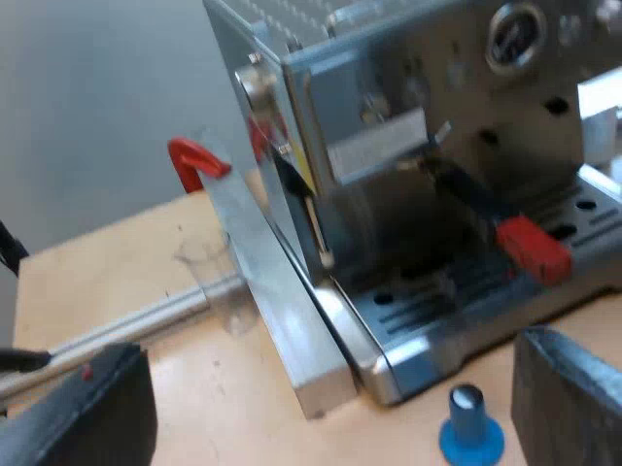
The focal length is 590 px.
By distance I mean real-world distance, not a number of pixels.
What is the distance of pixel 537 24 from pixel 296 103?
6.65 inches

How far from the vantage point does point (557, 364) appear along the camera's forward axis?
0.099 meters

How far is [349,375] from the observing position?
51.4cm

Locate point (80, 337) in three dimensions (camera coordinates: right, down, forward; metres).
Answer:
(-0.259, 0.097, 0.644)

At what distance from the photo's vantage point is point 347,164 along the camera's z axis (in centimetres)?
38.9

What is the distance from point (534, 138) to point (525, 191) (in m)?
0.058

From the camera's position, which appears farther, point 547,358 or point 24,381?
point 24,381

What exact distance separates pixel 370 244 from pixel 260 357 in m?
0.160

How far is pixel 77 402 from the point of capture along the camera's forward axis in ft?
0.297

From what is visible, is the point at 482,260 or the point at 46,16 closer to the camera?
the point at 482,260

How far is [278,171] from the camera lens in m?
0.513

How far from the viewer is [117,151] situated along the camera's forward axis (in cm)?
107.4

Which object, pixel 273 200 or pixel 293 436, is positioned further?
pixel 273 200

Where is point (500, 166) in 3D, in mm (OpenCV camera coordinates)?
(180, -81, 587)

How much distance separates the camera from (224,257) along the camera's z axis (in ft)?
1.861

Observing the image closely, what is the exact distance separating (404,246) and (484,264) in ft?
0.270

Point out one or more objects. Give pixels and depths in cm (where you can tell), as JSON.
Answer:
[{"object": "red clamp", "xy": [194, 160], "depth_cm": 81.4}, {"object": "table", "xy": [117, 282], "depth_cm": 74.5}, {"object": "drip tray", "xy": [437, 311], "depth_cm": 51.9}, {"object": "clear measuring glass", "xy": [216, 277]}, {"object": "blue tamper", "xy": [469, 427], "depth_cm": 43.8}]

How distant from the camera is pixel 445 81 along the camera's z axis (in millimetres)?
382
